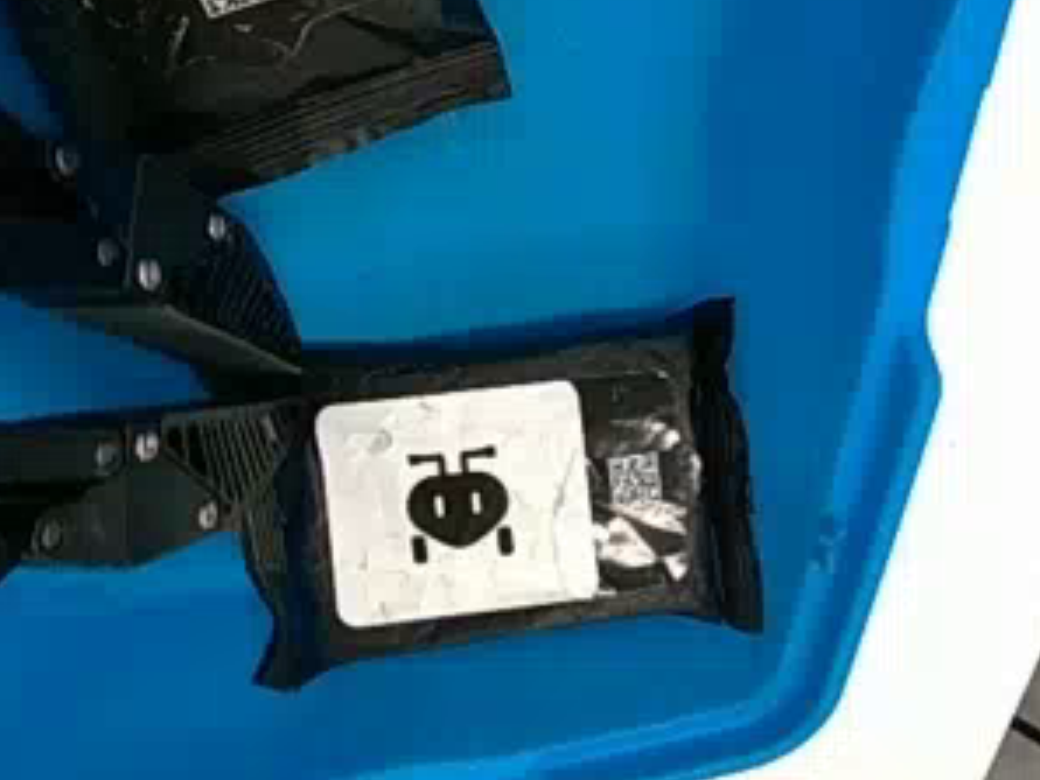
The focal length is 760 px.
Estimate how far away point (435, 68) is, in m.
0.161
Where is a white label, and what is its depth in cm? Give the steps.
Location: (534, 505)
Edge pixels: (328, 518), (585, 490)
Size in the image = sqrt((585 - 328)^2 + (518 - 490)^2) = 259 px
Physical size: about 6.3 cm
Distance from the camera = focal length * physical size / size in the image = 760 * 6.3 / 259 = 18.5 cm
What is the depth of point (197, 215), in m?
0.139
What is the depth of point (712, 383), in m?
0.201
